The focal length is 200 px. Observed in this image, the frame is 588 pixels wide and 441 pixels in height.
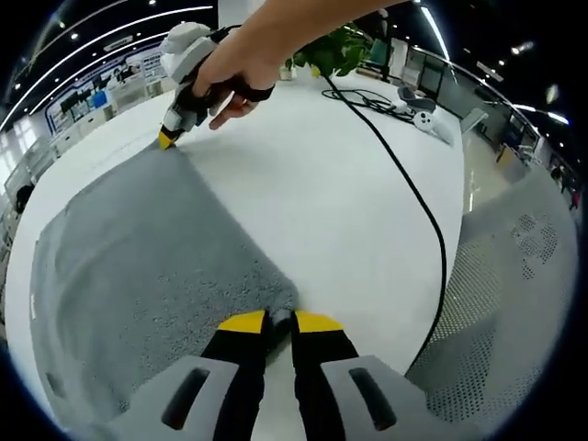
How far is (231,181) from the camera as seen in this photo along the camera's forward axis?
0.211 meters

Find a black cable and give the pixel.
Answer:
(409, 181)

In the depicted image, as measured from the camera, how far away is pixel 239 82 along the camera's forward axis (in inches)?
6.80

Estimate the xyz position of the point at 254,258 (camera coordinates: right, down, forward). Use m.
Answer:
(-0.025, 0.025, 0.146)

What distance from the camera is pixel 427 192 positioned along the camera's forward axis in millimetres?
223

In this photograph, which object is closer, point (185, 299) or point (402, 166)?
point (185, 299)

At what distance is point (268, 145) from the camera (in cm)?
26.5

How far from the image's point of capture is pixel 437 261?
0.506 ft

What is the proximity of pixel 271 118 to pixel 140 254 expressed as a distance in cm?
32.6

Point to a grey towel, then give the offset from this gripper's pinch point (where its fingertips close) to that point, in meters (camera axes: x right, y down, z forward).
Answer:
[147, 266], offset (-0.115, -0.016, 0.006)

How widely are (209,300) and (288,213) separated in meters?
0.105

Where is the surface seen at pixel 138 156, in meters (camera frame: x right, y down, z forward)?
(-0.251, -0.116, 0.240)

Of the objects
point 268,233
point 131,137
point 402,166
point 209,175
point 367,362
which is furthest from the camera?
point 131,137

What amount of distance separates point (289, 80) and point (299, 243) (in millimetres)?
793

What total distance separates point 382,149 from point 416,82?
7.196 metres

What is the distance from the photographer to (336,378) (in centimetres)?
5.0

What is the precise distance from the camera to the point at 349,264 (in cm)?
15.3

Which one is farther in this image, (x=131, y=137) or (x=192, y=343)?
(x=131, y=137)

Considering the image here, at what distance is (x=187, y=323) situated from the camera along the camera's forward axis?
10.8 centimetres

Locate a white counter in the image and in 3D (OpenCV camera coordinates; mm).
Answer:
[350, 210], at (63, -15, 190)
